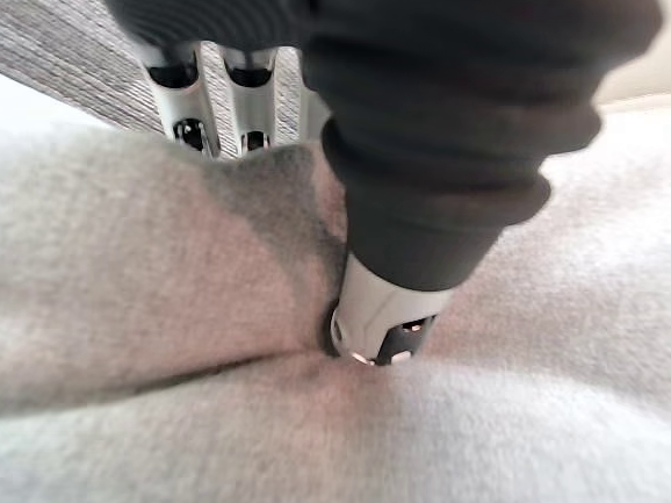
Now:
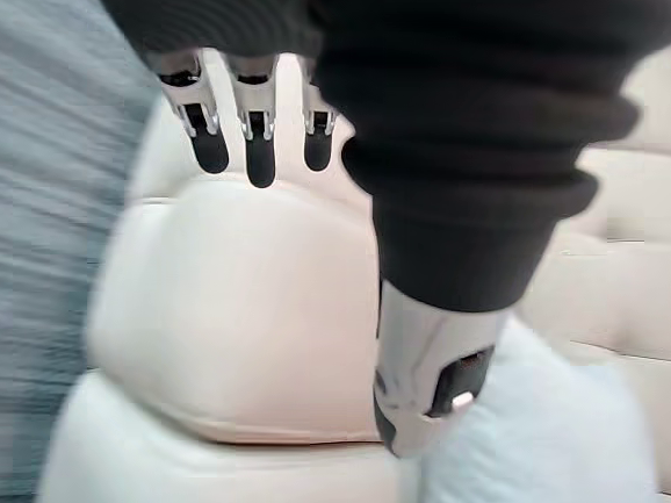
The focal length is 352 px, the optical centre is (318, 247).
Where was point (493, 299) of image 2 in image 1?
on the gripper
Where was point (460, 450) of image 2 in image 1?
out of view
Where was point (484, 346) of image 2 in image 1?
on the gripper
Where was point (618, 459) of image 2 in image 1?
out of view
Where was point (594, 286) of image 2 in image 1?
out of view
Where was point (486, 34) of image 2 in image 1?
on the gripper
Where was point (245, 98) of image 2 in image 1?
moved
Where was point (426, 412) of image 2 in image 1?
on the gripper
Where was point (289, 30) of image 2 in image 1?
on the gripper
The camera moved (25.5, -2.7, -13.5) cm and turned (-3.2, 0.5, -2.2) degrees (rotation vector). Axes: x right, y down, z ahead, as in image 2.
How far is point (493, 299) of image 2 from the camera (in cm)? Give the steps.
In image 1: it moves with the camera, so can't triangulate
Depth by eye ≈ 6.4 cm
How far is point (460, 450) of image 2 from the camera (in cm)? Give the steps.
In image 1: out of view, so can't triangulate
Depth by eye ≈ 31.4 cm
